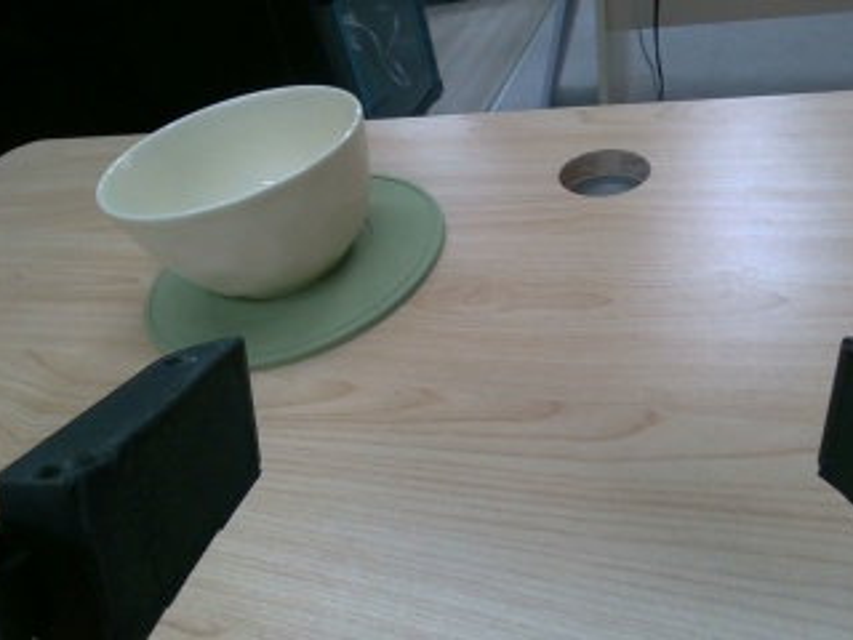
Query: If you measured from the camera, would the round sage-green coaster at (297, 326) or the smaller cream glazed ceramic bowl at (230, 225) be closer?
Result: Looks like the smaller cream glazed ceramic bowl.
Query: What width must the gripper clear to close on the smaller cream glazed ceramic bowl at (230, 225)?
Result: I'd put it at 9.9cm.
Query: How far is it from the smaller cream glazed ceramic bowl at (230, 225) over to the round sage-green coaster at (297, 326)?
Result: ~5.5cm
